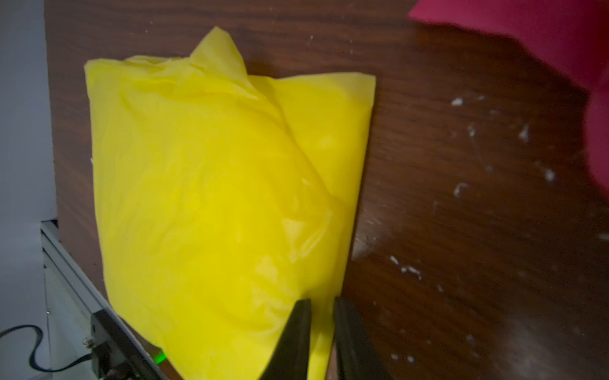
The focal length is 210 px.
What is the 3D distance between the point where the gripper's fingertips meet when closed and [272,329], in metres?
0.022

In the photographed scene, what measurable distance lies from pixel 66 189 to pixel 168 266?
0.253 metres

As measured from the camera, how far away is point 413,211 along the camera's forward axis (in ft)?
0.268

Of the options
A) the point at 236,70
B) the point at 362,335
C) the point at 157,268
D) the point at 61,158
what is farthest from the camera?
the point at 61,158

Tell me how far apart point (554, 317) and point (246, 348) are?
116mm

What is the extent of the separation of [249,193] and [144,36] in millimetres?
150

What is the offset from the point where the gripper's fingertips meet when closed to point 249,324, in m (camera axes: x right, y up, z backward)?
(-0.033, -0.008, -0.005)

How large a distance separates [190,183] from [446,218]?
116 mm

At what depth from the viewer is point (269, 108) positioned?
0.296ft

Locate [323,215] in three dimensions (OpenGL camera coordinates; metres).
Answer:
(0.006, -0.009, -0.085)

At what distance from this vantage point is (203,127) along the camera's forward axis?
0.102 metres

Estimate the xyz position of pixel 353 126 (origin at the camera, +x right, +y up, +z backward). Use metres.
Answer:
(0.017, 0.022, -0.080)

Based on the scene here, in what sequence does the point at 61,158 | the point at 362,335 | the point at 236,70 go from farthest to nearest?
1. the point at 61,158
2. the point at 236,70
3. the point at 362,335

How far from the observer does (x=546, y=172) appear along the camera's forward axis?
0.209 feet

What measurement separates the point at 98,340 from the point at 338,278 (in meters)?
0.299

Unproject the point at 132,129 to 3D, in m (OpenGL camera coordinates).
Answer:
(-0.107, 0.035, -0.130)

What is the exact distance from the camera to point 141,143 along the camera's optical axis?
12.6 centimetres

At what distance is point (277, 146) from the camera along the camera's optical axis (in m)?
0.089

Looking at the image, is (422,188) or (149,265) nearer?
(422,188)

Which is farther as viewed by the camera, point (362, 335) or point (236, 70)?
point (236, 70)

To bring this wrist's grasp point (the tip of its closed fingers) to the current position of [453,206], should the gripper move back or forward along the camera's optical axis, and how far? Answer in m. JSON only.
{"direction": "back", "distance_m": 0.019}

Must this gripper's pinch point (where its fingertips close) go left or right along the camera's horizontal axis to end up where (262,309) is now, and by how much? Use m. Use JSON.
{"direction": "left", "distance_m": 0.026}

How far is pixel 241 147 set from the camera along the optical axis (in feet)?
0.308

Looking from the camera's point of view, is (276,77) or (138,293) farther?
(138,293)

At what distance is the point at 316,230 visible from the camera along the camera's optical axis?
8.5 centimetres

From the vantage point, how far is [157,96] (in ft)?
0.381

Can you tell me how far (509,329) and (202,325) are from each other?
132mm
